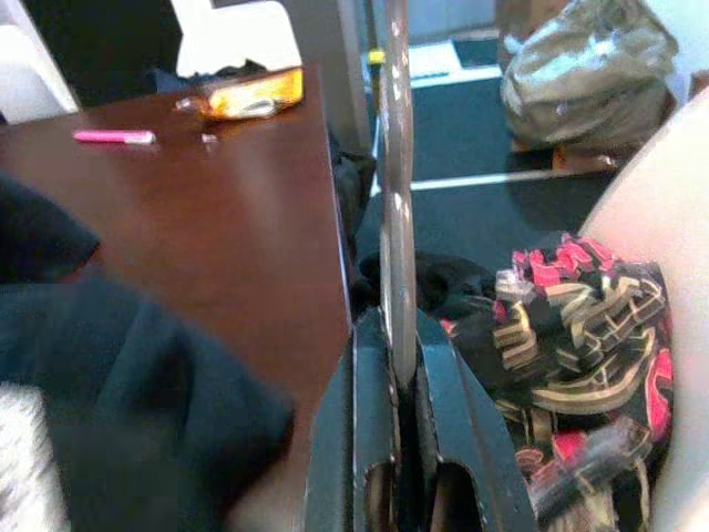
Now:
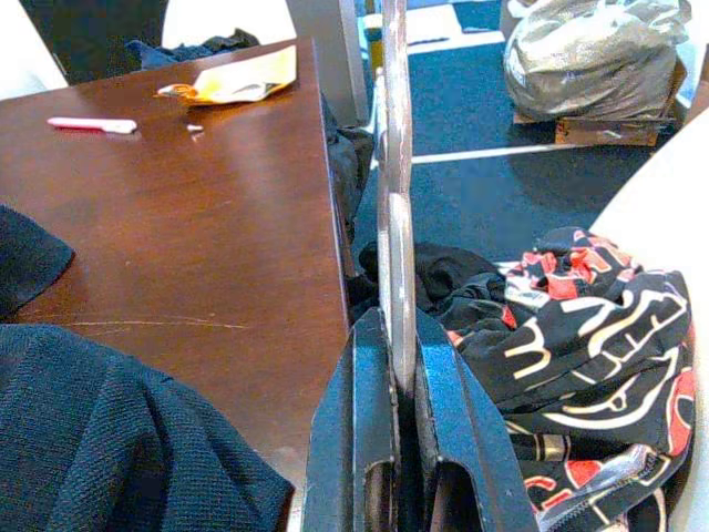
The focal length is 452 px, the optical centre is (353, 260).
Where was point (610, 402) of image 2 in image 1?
[593, 378]
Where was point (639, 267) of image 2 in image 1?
[619, 259]
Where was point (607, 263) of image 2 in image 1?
[589, 255]
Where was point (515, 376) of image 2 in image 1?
[503, 356]
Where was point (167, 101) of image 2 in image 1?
[184, 116]
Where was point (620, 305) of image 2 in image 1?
[599, 289]
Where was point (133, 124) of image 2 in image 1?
[152, 136]
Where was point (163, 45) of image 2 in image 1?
[178, 74]
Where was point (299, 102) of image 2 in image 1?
[306, 119]
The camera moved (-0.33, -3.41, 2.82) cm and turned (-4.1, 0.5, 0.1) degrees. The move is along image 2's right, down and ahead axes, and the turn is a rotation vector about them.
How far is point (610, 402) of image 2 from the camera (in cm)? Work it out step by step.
Same point in image 1: (593, 378)
Lens distortion: small
With the camera's turn undone = (593, 378) rotated by (4.1, -0.5, -0.1) degrees = (584, 343)
Disparity in y = 343 − 402 = -59 px
Pixels from centre = 343 − 260 = 83 px
Depth = (focal length × move down − pixels from centre × move ahead) ÷ disparity = (452 × (-3.41) − 83 × 2.82) ÷ (-59) = (-1541.32 − 234.06) ÷ (-59) = -1775.38 ÷ (-59) = 30.1 cm
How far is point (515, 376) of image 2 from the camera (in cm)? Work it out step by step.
Same point in image 1: (503, 356)
Lens distortion: small
With the camera's turn undone = (503, 356) rotated by (4.1, -0.5, -0.1) degrees = (497, 322)
Disparity in y = 322 − 376 = -54 px
Pixels from centre = 322 − 260 = 62 px
Depth = (focal length × move down − pixels from centre × move ahead) ÷ disparity = (452 × (-3.41) − 62 × 2.82) ÷ (-54) = (-1541.32 − 174.84) ÷ (-54) = -1716.16 ÷ (-54) = 31.8 cm
